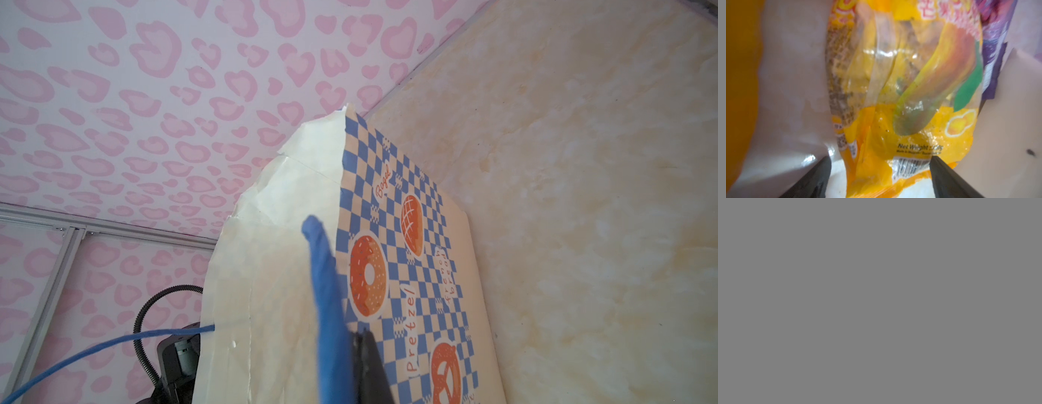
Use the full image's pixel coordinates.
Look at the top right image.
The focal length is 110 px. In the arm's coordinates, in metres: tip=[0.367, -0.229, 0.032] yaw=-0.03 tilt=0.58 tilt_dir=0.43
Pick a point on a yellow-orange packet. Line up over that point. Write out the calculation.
Yellow-orange packet: at (905, 85)
Where the gripper would land: (878, 162)
Offset right in the image ≈ 0.005 m
Offset up in the image ≈ 0.063 m
Image right, in the arm's axes = (cos(yaw), sin(yaw)) = (cos(-0.03), sin(-0.03)) = (1.000, -0.030)
Image up, in the arm's axes = (-sin(yaw), cos(yaw)) = (0.030, 1.000)
Move = offset right * image right + offset up * image up = 0.005 * (1.000, -0.030) + 0.063 * (0.030, 1.000) = (0.007, 0.063) m
Goal = tip + move = (0.367, -0.229) + (0.007, 0.063) = (0.374, -0.166) m
Length of the move = sqrt(0.007^2 + 0.063^2) = 0.063 m
Lined up to begin with (within 0.02 m)? 0.063 >= 0.02, so no
